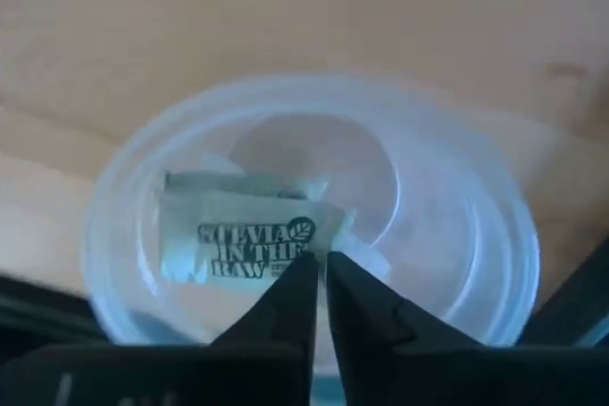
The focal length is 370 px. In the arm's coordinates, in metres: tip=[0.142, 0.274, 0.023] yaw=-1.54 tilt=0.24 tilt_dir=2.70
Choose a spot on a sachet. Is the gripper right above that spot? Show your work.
Sachet: at (240, 244)
Spot straight below the gripper: (328, 232)
Gap right in the picture ≈ -0.027 m
Gap up in the picture ≈ 0.001 m
Picture right, in the arm's axes = (cos(yaw), sin(yaw)) = (cos(-1.54), sin(-1.54)) = (0.031, -1.000)
Picture up, in the arm's axes = (-sin(yaw), cos(yaw)) = (1.000, 0.031)
Move = gap right · picture right + gap up · picture up = -0.027 · (0.031, -1.000) + 0.001 · (1.000, 0.031) = (0.000, 0.027) m
Goal = tip + move = (0.142, 0.274) + (0.000, 0.027) = (0.142, 0.301) m
Length of the move = √(0.000² + 0.027²) = 0.027 m
Lined up (within 0.02 m)? 0.027 ≥ 0.02, so no
